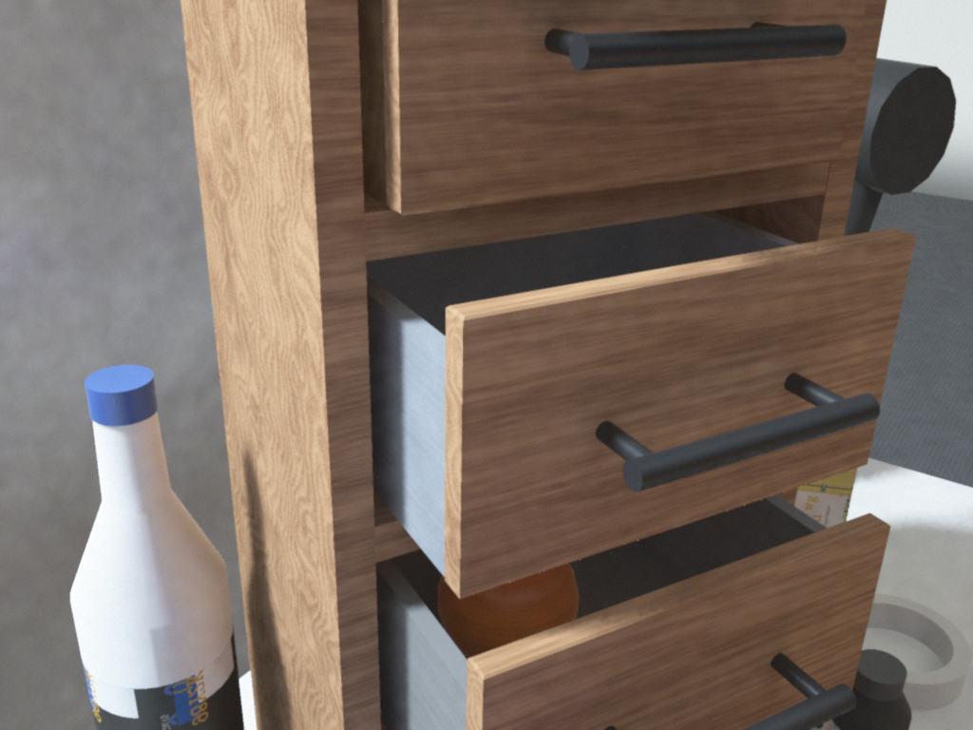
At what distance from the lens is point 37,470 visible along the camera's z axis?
80.2 centimetres

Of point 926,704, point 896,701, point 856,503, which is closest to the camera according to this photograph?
point 896,701

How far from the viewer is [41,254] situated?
75.5 cm

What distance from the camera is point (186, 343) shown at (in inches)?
35.52

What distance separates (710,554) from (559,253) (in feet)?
0.611

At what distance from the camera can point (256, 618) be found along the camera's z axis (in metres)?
0.548

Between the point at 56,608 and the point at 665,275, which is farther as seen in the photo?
the point at 56,608

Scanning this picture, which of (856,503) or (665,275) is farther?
(856,503)

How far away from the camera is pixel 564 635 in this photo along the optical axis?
0.357 meters

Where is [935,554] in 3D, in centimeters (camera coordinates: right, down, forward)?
(39.5, 16.7, 84.5)

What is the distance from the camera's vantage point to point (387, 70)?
313 millimetres

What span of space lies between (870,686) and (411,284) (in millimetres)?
359

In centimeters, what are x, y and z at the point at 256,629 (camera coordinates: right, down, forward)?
(-13.3, 15.3, 55.5)

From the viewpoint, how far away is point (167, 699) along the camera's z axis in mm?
479

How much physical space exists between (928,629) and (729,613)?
16.69 inches

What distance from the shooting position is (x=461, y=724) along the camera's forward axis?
0.370 m

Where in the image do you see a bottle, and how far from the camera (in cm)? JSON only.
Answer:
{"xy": [149, 581], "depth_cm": 45.9}

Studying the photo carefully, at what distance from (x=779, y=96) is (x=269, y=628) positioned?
1.210ft
